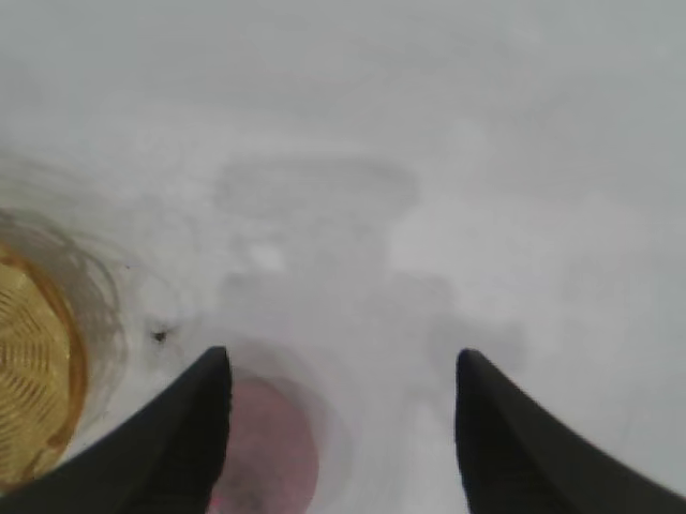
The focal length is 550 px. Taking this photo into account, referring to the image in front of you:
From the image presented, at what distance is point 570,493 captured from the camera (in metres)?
0.070

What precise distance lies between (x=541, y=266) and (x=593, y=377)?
5.5 centimetres

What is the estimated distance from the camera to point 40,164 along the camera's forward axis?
0.236 metres

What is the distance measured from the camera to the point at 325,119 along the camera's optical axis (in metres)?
0.241

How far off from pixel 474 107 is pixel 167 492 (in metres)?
0.208

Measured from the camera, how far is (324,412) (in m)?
0.243

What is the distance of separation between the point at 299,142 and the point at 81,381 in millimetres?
128

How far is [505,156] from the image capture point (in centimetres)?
24.5

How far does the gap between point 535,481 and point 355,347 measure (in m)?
0.167

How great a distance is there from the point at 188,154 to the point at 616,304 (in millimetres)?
201

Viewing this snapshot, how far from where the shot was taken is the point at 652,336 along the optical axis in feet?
0.818

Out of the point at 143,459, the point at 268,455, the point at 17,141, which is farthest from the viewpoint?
the point at 17,141

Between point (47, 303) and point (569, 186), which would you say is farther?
point (569, 186)

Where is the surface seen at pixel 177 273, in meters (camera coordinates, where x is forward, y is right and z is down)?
(0.239, -0.073, 0.012)

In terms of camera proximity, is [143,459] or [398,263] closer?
[143,459]

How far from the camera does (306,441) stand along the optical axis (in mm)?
229

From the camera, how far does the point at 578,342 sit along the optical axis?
0.248 m

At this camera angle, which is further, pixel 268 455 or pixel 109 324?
pixel 109 324

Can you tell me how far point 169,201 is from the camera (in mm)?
238

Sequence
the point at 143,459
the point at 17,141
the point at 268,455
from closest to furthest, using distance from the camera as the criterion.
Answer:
the point at 143,459 < the point at 268,455 < the point at 17,141

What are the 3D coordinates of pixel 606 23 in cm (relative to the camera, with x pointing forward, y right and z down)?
(24.8, 11.6, -10.0)

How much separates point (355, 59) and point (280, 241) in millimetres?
87

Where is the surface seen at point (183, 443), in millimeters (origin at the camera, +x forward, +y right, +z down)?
(89, -26, 32)
